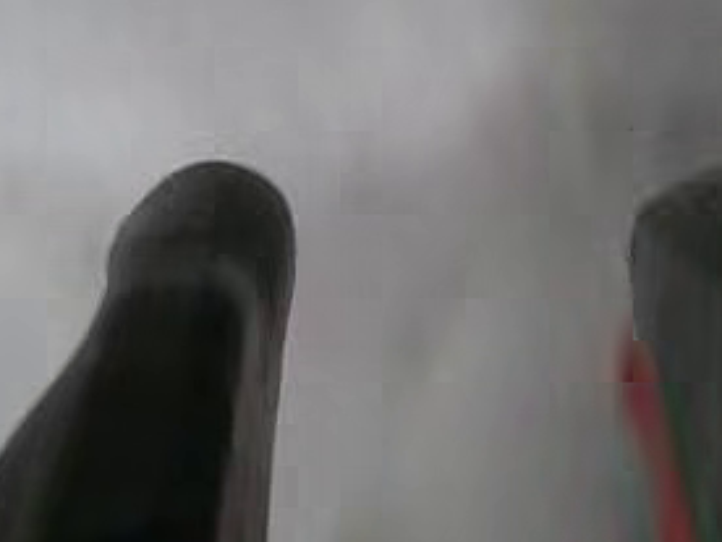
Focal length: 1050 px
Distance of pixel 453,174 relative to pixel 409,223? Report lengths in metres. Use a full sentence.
From pixel 409,223 to pixel 453,174 it is 0.042 meters.
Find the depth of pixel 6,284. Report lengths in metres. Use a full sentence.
Along the camera's viewing axis, pixel 6,284 is 0.640 meters out.
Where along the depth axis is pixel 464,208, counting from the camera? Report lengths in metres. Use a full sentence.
Seen from the camera, pixel 464,208 lies at a depth of 0.640 meters.
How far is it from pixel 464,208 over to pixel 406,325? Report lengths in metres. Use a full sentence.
The distance separating pixel 464,208 and pixel 406,325 is roughly 0.092 meters.
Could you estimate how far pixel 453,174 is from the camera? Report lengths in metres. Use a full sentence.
The camera sees pixel 453,174 at a depth of 0.630 meters.
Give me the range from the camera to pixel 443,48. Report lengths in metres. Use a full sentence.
The z-distance from the camera to pixel 443,48 is 0.599 meters.
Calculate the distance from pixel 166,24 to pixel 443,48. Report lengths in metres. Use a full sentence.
Between pixel 166,24 and pixel 443,48, the distance is 0.159 meters.
